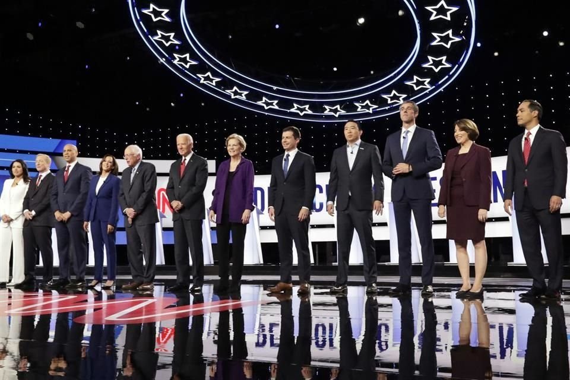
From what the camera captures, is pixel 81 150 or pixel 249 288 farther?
pixel 81 150

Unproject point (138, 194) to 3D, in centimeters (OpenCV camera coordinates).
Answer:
(-143, 4, 546)

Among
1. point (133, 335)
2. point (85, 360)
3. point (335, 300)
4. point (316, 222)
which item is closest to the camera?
point (85, 360)

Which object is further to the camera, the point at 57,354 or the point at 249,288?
the point at 249,288

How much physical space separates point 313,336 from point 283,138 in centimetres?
274

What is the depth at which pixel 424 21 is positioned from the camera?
8.41m

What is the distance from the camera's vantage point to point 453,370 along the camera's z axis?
1849mm

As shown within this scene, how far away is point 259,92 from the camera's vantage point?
10.5 meters

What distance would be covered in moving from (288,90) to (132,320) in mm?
8094

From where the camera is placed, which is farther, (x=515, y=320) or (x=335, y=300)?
(x=335, y=300)

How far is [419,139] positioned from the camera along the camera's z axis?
4.52 m

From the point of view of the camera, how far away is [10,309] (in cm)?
388

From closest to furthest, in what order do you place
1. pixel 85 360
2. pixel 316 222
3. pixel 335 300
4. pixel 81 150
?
pixel 85 360, pixel 335 300, pixel 316 222, pixel 81 150

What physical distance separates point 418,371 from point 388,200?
6.65m

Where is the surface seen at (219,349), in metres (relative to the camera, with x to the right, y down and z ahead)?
(-0.27, 0.65, 2.27)

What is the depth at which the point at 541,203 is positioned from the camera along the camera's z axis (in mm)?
4051

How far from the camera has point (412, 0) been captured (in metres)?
8.01

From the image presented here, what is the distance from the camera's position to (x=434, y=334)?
2.52m

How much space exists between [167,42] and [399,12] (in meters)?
4.15

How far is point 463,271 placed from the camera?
434 centimetres

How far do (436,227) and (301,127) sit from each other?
17.7 ft

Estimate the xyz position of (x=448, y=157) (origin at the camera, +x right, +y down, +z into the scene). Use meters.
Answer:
(1.30, -0.26, 4.47)

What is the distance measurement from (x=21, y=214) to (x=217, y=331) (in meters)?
4.54
